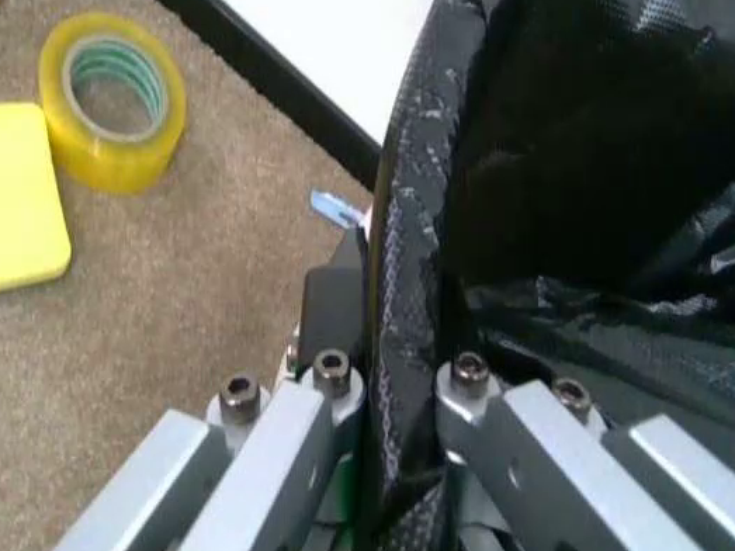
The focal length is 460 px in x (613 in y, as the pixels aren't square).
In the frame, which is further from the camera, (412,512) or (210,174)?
(210,174)

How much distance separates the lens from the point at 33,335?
331 millimetres

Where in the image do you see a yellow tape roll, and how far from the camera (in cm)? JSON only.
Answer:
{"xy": [111, 100], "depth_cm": 41.0}

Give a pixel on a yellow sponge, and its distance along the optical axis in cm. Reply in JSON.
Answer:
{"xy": [7, 197], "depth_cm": 32.1}

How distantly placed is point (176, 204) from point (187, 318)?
87 mm

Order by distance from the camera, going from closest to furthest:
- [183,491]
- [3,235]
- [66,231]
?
[183,491] → [3,235] → [66,231]

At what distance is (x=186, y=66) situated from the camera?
0.473 metres

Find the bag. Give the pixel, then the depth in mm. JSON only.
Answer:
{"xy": [411, 269], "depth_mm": 94}

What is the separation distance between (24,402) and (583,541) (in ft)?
1.257

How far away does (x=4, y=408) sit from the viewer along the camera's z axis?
31.0 centimetres

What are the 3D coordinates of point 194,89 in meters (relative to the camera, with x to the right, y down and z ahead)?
(-0.187, -0.150, 0.472)

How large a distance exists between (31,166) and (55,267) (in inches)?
2.54

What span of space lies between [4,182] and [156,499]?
364 mm

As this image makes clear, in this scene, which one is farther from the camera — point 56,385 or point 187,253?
point 187,253

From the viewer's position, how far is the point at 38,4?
39.6 centimetres

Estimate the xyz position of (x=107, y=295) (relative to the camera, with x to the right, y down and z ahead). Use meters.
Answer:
(-0.223, 0.013, 0.372)

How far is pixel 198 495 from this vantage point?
7.6 cm

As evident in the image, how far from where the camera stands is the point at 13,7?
0.382 meters

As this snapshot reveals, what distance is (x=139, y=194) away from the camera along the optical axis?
41.0 centimetres

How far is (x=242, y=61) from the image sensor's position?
49.9 cm
